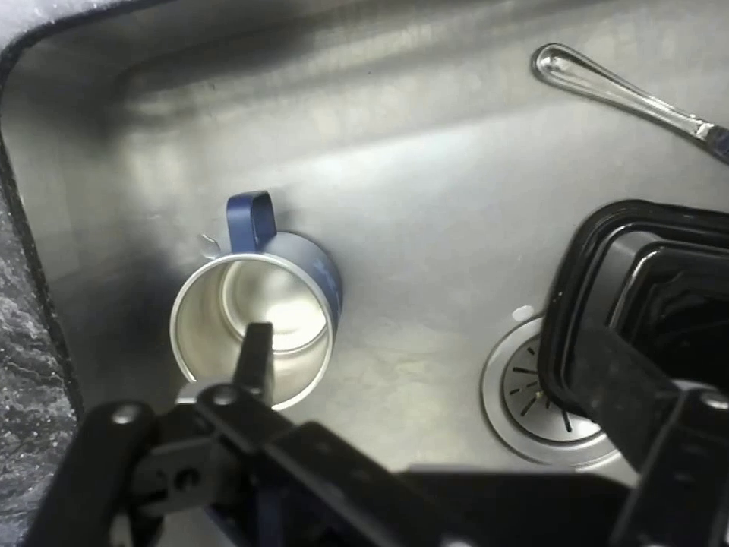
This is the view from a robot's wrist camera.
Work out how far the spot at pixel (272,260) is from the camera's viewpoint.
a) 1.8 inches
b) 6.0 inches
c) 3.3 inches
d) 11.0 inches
d
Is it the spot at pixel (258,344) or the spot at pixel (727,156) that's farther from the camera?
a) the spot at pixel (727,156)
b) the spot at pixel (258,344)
a
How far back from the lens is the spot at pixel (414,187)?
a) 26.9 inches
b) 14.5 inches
b
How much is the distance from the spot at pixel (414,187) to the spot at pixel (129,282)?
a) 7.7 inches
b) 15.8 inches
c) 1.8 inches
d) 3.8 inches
a
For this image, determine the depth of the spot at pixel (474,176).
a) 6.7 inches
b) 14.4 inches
b
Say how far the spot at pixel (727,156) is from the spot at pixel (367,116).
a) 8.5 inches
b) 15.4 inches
a
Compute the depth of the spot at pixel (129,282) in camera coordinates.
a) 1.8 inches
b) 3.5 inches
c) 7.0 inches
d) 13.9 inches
d
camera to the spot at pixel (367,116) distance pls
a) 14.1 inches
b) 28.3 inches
a
